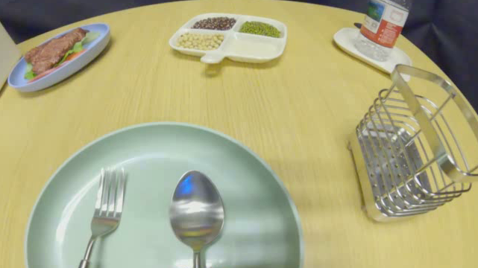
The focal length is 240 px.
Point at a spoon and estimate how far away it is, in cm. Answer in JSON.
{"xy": [195, 203], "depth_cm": 15.9}
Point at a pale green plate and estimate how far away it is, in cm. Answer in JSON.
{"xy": [158, 150], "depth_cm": 19.3}
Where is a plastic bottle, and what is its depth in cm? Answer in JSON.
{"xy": [373, 36], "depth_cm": 23.3}
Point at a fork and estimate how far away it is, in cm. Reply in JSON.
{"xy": [108, 205], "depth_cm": 17.5}
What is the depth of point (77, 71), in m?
0.294
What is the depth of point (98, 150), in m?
0.185
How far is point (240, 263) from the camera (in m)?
0.148
